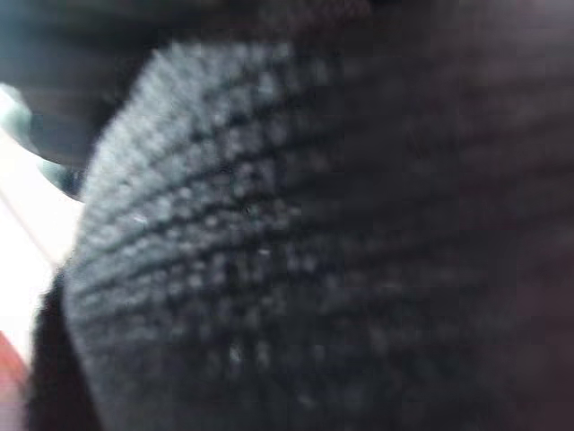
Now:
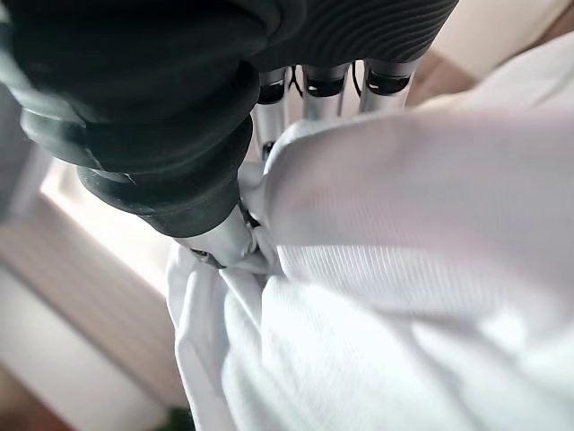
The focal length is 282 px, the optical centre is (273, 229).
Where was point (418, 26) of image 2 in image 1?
moved
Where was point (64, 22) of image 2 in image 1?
moved
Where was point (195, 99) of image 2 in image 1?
moved
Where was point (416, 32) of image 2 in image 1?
moved
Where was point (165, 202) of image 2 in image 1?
moved
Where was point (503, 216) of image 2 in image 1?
out of view
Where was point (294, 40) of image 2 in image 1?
moved
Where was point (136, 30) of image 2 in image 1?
moved
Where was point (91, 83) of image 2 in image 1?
on the gripper
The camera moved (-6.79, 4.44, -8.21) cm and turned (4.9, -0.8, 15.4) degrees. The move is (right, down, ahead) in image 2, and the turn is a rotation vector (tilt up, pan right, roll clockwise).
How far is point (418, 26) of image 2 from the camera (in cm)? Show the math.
Same point in image 1: it moved, so can't triangulate
Depth: about 7.1 cm
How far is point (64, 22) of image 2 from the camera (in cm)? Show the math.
Same point in image 1: it moved, so can't triangulate
Depth: about 3.9 cm
